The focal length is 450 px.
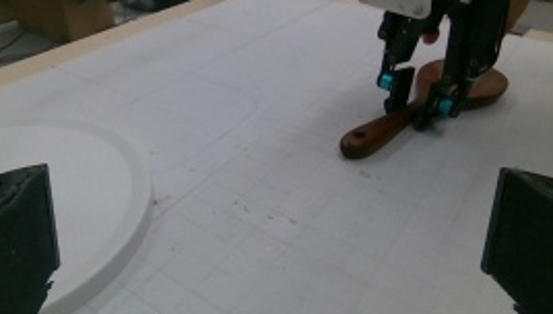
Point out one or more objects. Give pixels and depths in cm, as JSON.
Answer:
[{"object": "spoon", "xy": [376, 133], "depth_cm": 35.4}]

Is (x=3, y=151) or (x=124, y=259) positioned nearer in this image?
(x=124, y=259)

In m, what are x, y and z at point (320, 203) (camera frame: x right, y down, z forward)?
(0.028, 0.031, 0.300)

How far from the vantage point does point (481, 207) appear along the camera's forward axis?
1.023 ft

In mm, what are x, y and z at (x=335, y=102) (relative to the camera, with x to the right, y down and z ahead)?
(55, -52, 438)

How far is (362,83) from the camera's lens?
18.94 inches

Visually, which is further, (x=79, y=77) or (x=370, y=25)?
(x=370, y=25)

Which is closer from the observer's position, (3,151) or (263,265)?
(263,265)

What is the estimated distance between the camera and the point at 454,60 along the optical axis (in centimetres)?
34.9

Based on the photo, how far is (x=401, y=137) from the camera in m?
0.387

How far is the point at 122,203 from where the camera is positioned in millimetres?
266

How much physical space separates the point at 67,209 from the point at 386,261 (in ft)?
0.621

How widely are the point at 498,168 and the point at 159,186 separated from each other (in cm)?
25.2

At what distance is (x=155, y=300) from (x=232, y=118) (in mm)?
204

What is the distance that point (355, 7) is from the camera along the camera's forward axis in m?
0.732

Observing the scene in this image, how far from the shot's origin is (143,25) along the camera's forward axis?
1.953 feet

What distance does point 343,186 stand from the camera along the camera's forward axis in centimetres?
31.8

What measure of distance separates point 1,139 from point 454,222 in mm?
323
